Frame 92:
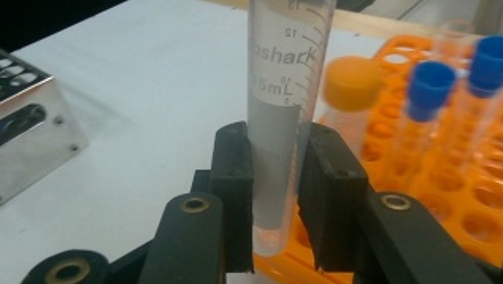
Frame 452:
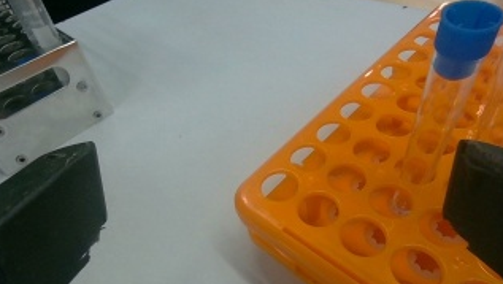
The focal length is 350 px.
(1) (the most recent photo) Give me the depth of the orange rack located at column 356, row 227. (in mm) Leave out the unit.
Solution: 145
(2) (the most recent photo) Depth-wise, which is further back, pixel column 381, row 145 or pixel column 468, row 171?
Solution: pixel column 381, row 145
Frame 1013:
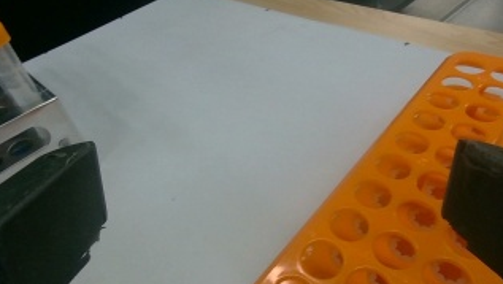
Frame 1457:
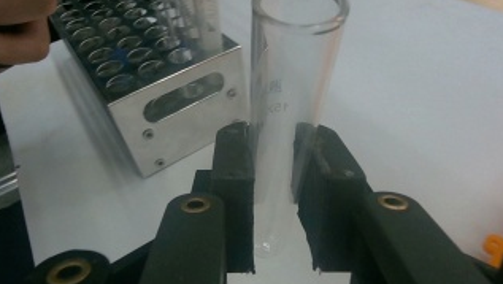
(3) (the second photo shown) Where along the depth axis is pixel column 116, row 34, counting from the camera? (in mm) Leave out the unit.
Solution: 449
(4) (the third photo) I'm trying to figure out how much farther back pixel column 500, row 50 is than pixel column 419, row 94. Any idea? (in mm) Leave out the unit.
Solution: 144
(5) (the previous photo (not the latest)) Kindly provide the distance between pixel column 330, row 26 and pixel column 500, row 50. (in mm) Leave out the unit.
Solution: 181
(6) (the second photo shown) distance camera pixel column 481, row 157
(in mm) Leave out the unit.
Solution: 73
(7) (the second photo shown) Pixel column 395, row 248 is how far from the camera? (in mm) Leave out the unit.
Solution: 134
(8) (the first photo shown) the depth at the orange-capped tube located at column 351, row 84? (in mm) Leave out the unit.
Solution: 121
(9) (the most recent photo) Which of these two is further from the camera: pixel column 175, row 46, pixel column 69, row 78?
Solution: pixel column 69, row 78
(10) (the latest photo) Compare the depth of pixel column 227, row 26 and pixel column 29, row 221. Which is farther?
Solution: pixel column 227, row 26
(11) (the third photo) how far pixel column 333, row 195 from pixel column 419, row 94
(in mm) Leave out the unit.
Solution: 101
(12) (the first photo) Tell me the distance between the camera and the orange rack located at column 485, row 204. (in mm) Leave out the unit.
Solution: 179
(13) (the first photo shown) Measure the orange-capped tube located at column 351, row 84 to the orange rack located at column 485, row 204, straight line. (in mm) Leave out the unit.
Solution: 117
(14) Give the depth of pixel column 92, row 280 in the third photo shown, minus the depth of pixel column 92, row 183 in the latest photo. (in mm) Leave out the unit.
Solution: -56
